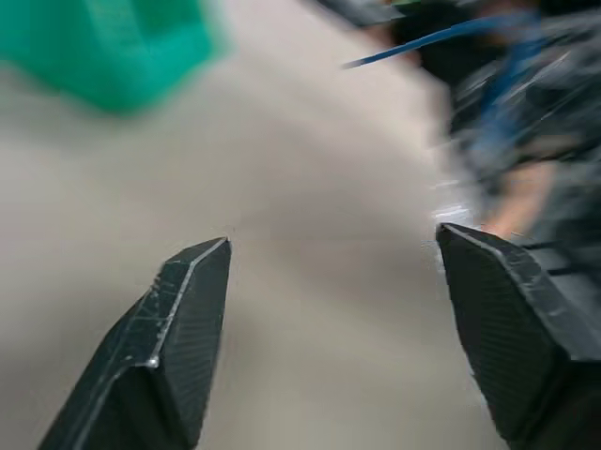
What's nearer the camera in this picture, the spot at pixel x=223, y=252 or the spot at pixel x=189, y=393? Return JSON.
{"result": "spot at pixel x=189, y=393"}
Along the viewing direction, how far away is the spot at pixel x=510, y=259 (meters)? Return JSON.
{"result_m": 0.07}
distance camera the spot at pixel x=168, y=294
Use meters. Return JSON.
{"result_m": 0.07}
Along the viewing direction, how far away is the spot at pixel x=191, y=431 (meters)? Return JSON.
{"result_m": 0.07}
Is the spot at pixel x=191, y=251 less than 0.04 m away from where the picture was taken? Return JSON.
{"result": false}
